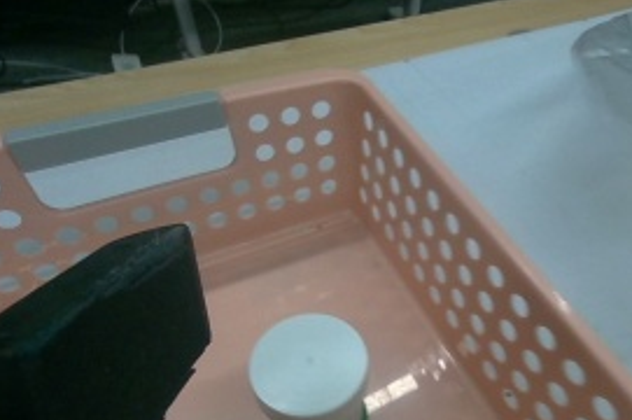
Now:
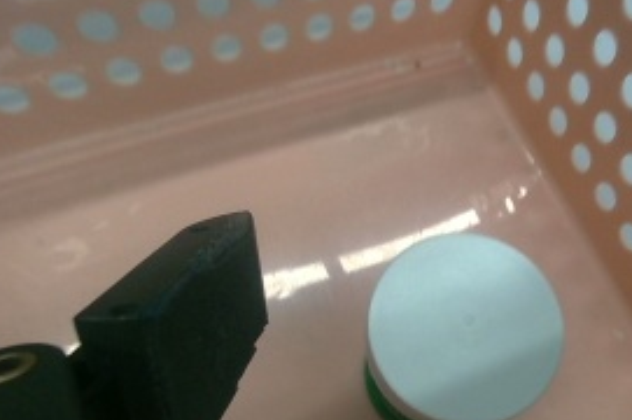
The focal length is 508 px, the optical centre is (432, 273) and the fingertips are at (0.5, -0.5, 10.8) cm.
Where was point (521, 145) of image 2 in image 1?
[389, 271]
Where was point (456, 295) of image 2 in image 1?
[302, 346]
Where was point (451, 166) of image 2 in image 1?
[340, 288]
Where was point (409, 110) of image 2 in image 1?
[313, 255]
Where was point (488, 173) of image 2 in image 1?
[366, 291]
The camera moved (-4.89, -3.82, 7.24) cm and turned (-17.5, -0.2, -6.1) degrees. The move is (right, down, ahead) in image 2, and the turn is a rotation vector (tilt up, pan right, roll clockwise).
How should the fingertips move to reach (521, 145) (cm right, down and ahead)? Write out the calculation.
In image 1: (389, 271)
Lens distortion: small
Corrected for the turn = (389, 271) rotated by (17.5, 0.2, 6.1) degrees = (398, 106)
Shift in x = 398 - 521 = -123 px
Pixels from centre = 398 - 432 = -34 px
Depth = (focal length × move right - pixels from centre × move ahead) / shift = (508 × (-4.89) - (-34) × 7.24) / (-123) = (-2484.12 - (-246.16)) / (-123) = -2237.96 / (-123) = 18.2 cm
Right of the camera = (x - centre x) × depth / focal length = (521 - 432) × 18.2 / 508 = 3.2 cm
Down from the camera = (y - centre y) × depth / focal length = (145 - 273) × 18.2 / 508 = -4.6 cm
Offset = (right, down, depth) - fingertips = (3.2, -4.6, 18.2) - (0.5, -0.5, 10.8) = (2.7, -4.1, 7.4) cm
Would closing now pinch that exact spot? no
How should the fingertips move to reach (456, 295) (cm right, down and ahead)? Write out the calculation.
In image 1: (302, 346)
Lens distortion: small
Corrected for the turn = (302, 346) rotated by (17.5, 0.2, 6.1) degrees = (304, 176)
Shift in x = 304 - 456 = -152 px
Pixels from centre = 304 - 432 = -128 px
Depth = (focal length × move right - pixels from centre × move ahead) / shift = (508 × (-4.89) - (-128) × 7.24) / (-152) = (-2484.12 - (-926.72)) / (-152) = -1557.4 / (-152) = 10.2 cm
Right of the camera = (x - centre x) × depth / focal length = (456 - 432) × 10.2 / 508 = 0.5 cm
Down from the camera = (y - centre y) × depth / focal length = (295 - 273) × 10.2 / 508 = 0.4 cm
Offset = (right, down, depth) - fingertips = (0.5, 0.4, 10.2) - (0.5, -0.5, 10.8) = (0.0, 0.9, -0.6) cm
Would closing now pinch that exact spot? yes
